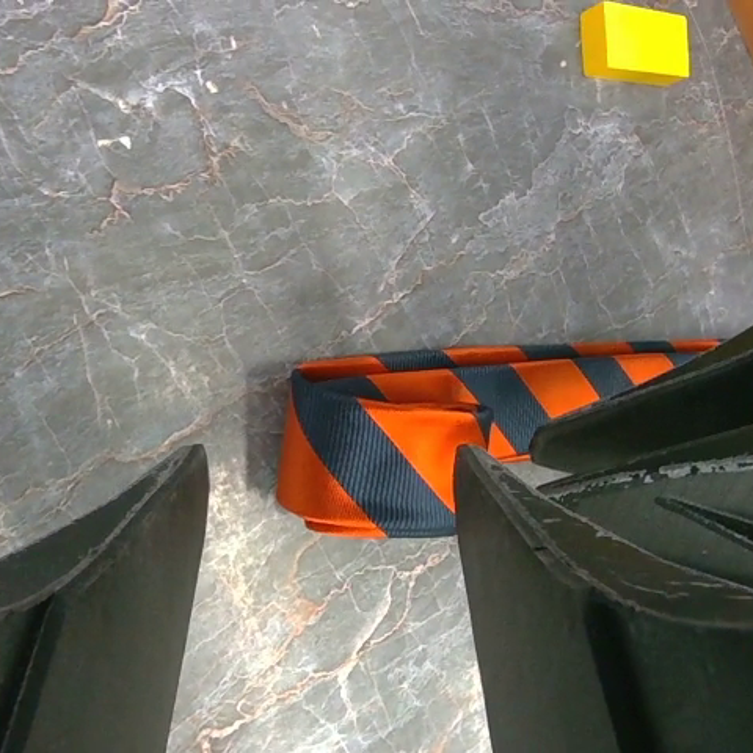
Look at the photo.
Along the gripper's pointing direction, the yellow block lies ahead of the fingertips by 8 inches.
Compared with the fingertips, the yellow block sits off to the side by 5 inches right.
